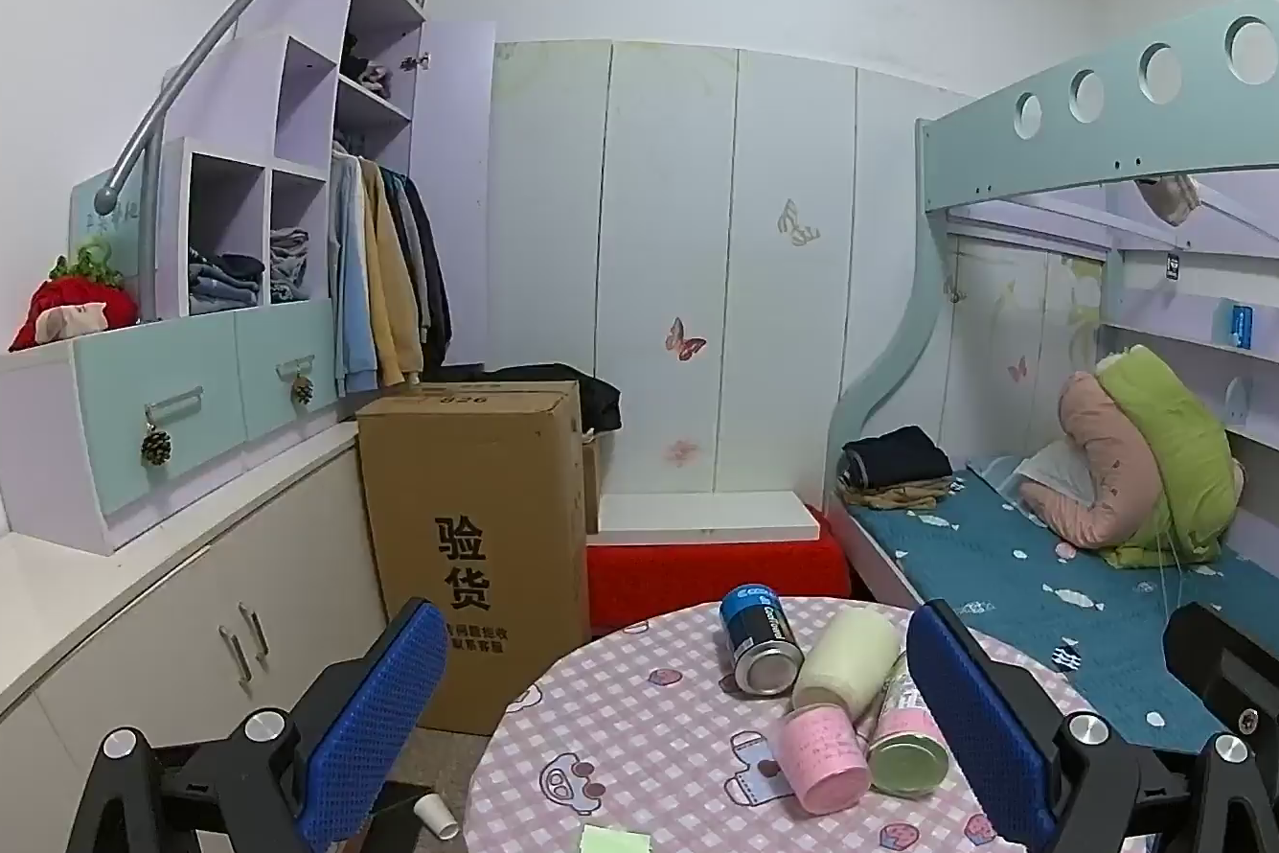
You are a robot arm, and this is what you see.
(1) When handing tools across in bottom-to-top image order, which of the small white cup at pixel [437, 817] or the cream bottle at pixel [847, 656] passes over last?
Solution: the cream bottle
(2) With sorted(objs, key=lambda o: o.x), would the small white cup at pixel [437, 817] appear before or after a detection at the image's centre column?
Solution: before
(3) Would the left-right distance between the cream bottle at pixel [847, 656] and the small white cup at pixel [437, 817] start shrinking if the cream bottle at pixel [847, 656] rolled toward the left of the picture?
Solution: yes
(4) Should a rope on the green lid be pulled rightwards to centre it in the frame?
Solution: no
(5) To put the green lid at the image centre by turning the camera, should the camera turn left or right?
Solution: right
